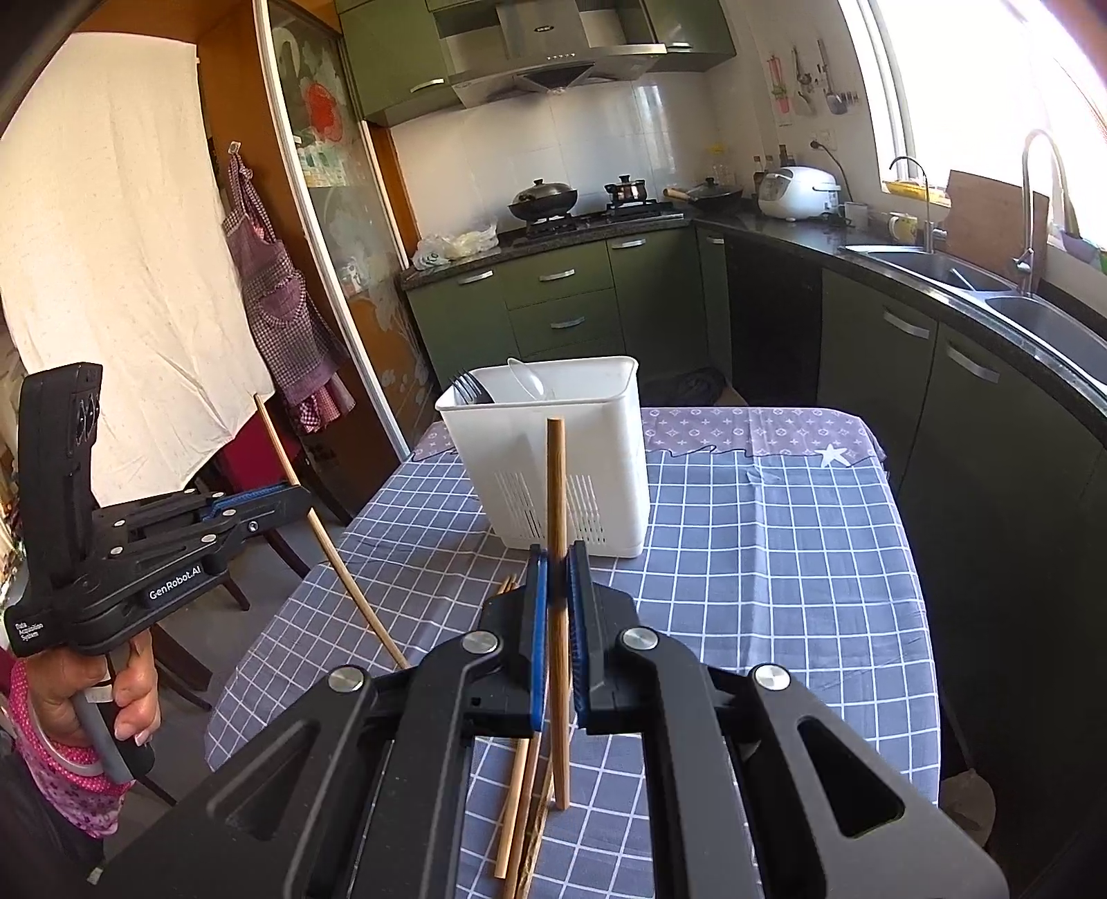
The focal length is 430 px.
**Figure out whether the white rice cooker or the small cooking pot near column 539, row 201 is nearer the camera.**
white rice cooker

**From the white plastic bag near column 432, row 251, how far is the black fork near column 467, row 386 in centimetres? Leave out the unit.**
177.1

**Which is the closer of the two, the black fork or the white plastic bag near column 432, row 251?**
black fork

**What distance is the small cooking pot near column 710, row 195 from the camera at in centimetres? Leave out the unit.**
154.8

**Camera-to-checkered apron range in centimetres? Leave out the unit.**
116.4

